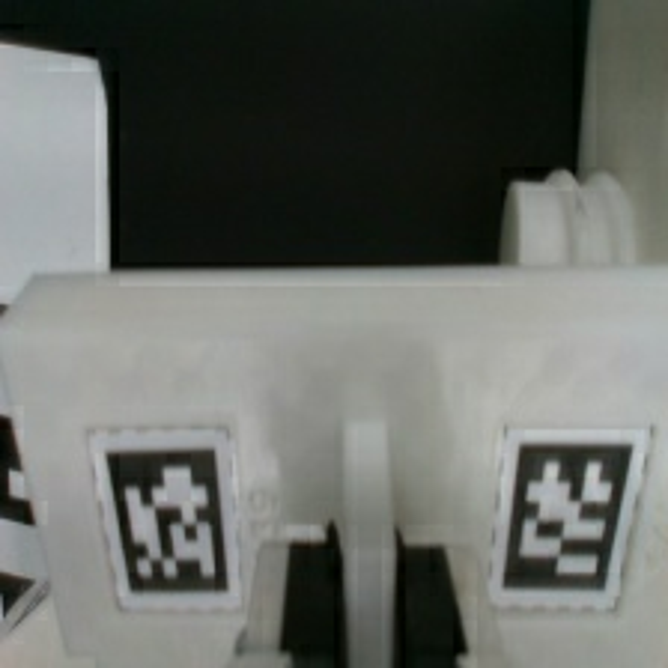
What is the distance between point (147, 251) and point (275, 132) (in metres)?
0.05

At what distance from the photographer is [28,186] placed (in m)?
0.16

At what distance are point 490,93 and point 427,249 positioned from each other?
0.03m

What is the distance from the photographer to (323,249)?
154 millimetres

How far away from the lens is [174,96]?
0.15 m

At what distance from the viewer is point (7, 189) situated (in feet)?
0.53

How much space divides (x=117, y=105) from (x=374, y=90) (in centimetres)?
8.4

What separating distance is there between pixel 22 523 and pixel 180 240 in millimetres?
91

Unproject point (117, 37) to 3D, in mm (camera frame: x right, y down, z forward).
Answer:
(-71, -53, 152)

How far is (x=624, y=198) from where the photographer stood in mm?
143

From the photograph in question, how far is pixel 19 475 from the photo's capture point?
0.576ft

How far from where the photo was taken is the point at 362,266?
0.15 m

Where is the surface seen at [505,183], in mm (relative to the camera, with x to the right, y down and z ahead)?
(52, -25, 147)

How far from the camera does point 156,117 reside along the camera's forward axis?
0.15 metres

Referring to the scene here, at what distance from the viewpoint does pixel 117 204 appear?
0.520ft

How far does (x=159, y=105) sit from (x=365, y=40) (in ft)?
0.22

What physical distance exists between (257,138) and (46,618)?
10.8 centimetres

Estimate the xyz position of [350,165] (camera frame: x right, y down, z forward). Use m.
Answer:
(0.004, -0.029, 0.150)
